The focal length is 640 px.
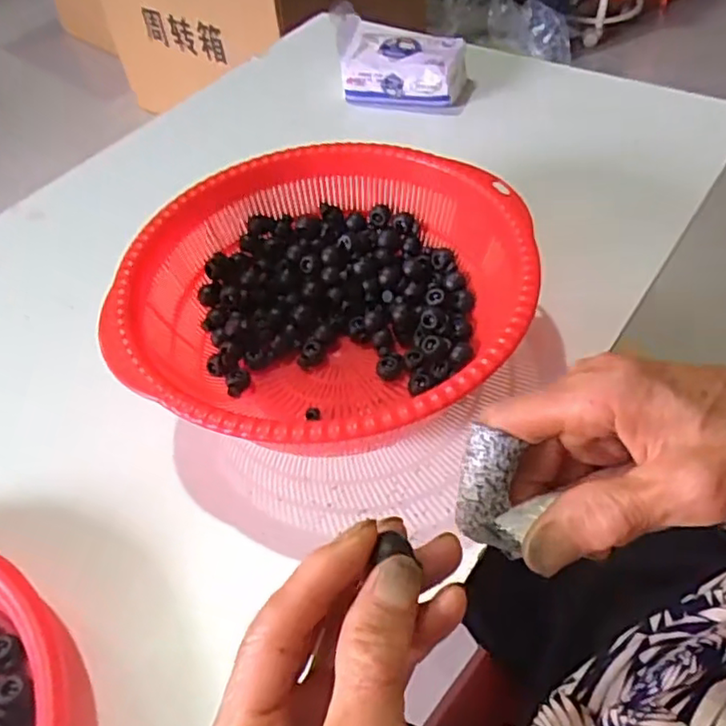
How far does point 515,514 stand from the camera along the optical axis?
23.6 cm

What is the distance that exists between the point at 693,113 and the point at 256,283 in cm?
46.1

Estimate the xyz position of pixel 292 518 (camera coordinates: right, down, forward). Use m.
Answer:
(-0.040, 0.088, 0.362)

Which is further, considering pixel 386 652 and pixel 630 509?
pixel 630 509

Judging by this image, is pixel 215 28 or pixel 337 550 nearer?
pixel 337 550

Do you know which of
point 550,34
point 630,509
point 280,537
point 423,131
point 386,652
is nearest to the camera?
point 386,652

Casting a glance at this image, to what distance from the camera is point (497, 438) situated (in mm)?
231

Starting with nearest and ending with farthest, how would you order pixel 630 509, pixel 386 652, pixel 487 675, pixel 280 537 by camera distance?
pixel 386 652
pixel 630 509
pixel 280 537
pixel 487 675

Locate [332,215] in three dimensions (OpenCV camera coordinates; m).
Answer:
(-0.021, -0.103, 0.449)

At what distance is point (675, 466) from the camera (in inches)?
8.20

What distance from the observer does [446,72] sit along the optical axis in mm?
608

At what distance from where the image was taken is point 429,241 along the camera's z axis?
446mm

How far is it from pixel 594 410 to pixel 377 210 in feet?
0.877

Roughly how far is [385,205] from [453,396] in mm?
201

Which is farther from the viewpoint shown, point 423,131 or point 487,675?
point 423,131

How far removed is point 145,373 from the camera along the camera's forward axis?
33.0 centimetres

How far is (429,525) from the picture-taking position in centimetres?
35.2

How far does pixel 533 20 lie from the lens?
1.643m

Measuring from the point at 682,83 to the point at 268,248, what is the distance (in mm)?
1996

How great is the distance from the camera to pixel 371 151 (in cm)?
43.8

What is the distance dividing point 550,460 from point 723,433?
0.060 meters

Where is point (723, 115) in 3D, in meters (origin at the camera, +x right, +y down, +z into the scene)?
(0.337, -0.231, 0.598)

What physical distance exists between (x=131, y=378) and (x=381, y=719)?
0.699 feet
